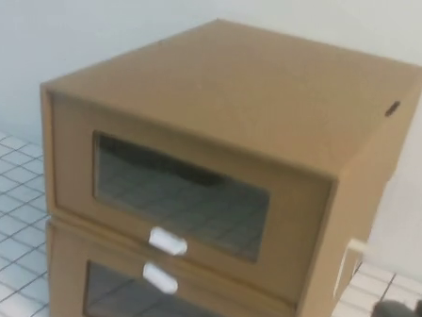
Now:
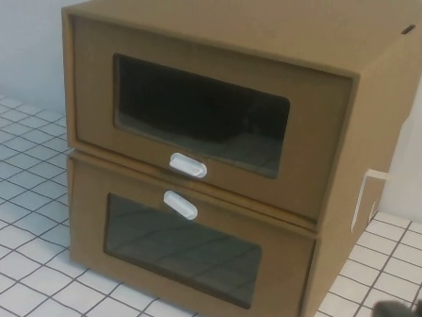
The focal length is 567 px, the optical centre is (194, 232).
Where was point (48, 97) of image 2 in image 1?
[33, 131]
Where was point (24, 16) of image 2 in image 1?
[9, 51]
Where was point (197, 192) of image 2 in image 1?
[177, 268]
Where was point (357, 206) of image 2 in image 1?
[339, 272]
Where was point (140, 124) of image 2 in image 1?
[121, 196]
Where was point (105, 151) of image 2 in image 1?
[86, 219]
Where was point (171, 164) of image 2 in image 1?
[151, 240]
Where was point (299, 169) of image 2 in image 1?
[279, 255]
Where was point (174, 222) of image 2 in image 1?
[154, 292]
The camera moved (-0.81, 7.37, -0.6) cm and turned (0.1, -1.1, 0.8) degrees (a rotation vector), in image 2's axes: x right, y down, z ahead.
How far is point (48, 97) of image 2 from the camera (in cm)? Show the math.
Match in image 1: (33, 131)
Lens distortion: small
With the camera's turn undone = (33, 131) rotated by (-0.1, 1.1, -0.8) degrees = (43, 135)
Shift in y = 135 − 97 = 38 px
Pixels from centre = 135 − 232 = -97 px
Depth = (focal length × move down − pixels from centre × move ahead) ÷ shift = (567 × 7.37 − (-97) × (-0.6)) ÷ 38 = (4178.79 − 58.2) ÷ 38 = 4120.59 ÷ 38 = 108.4 cm
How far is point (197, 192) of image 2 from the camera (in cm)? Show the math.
Match in image 1: (177, 268)
Lens distortion: small
With the camera's turn undone = (177, 268) rotated by (-0.1, 1.1, -0.8) degrees = (188, 269)
Shift in y = 269 − 192 = 77 px
Pixels from centre = 269 − 232 = 37 px
Depth = (focal length × move down − pixels from centre × move ahead) ÷ shift = (567 × 7.37 − 37 × (-0.6)) ÷ 77 = (4178.79 − (-22.2)) ÷ 77 = 4200.99 ÷ 77 = 54.6 cm
